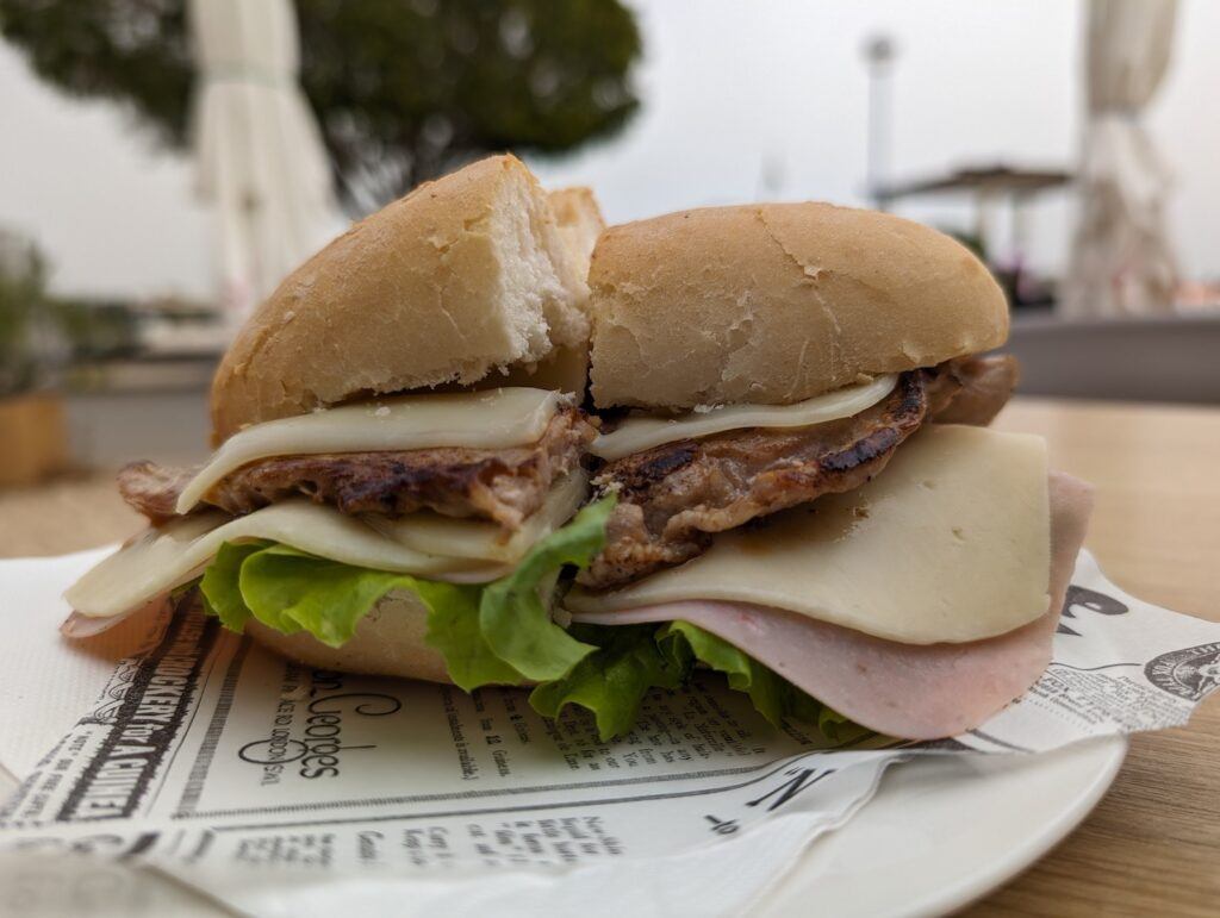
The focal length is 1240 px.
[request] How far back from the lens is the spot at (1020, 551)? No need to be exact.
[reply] ~213 millimeters
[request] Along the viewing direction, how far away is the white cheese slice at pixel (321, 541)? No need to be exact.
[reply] ~208 millimeters
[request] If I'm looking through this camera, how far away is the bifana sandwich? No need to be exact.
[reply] ~218 millimeters
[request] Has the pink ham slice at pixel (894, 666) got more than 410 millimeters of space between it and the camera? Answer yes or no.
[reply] no
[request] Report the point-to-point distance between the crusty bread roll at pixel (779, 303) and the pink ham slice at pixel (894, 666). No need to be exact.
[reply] ~66 millimeters
